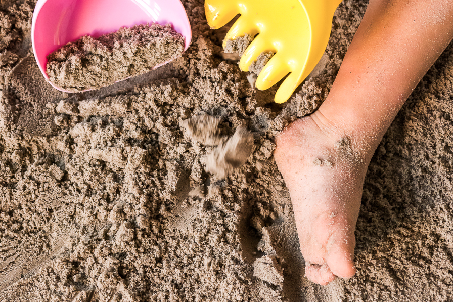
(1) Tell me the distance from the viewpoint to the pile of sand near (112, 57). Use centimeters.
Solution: 44.1 centimeters
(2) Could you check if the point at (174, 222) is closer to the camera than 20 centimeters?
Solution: nope
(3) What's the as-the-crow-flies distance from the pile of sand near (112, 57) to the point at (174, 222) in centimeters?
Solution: 13.0 centimeters
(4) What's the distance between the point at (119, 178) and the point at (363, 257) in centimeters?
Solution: 18.9 centimeters
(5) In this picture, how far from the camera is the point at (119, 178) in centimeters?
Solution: 45.2 centimeters
